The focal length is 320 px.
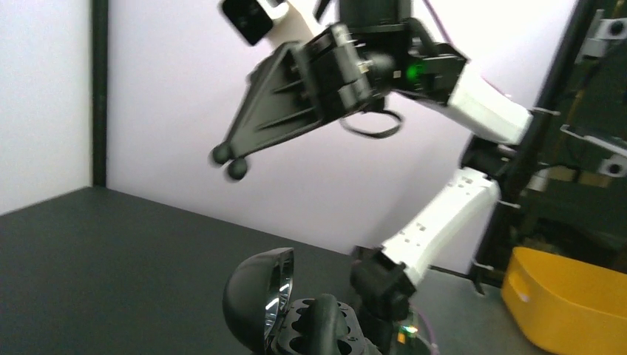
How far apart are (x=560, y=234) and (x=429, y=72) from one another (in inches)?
25.22

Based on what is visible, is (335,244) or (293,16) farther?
(335,244)

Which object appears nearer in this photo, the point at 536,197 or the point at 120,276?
the point at 120,276

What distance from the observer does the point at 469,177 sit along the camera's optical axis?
0.485 m

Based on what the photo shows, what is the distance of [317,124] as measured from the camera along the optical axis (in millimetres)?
241

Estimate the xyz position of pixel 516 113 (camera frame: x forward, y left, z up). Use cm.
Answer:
(44.6, -28.0, 9.3)

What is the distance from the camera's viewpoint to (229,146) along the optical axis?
0.207m

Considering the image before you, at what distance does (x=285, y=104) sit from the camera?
0.767 ft

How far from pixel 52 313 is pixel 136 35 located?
0.613 meters

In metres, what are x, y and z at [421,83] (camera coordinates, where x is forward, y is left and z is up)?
(0.326, -0.107, 0.099)

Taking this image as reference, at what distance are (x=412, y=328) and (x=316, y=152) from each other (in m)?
0.410

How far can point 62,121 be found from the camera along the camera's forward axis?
2.423 ft

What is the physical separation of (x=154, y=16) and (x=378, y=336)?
80.7 centimetres

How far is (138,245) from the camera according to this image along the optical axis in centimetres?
63.5

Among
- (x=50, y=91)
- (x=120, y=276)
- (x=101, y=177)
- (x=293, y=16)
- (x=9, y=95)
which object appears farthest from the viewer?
(x=101, y=177)

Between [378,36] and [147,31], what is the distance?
2.191 feet

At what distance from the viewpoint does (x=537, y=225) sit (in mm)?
716

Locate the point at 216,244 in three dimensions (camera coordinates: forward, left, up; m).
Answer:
(0.697, 0.217, -0.140)

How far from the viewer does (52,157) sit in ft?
2.416

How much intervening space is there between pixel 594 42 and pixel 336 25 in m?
0.632

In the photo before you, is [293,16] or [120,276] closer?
[293,16]

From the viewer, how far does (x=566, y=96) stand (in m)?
0.619

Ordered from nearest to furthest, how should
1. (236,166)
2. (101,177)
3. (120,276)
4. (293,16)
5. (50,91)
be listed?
1. (236,166)
2. (293,16)
3. (120,276)
4. (50,91)
5. (101,177)
